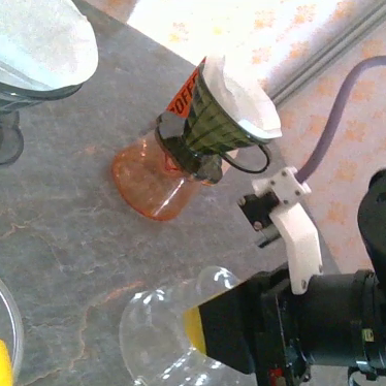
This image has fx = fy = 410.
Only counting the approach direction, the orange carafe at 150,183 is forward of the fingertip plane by 34.0cm.
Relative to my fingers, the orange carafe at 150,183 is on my left.
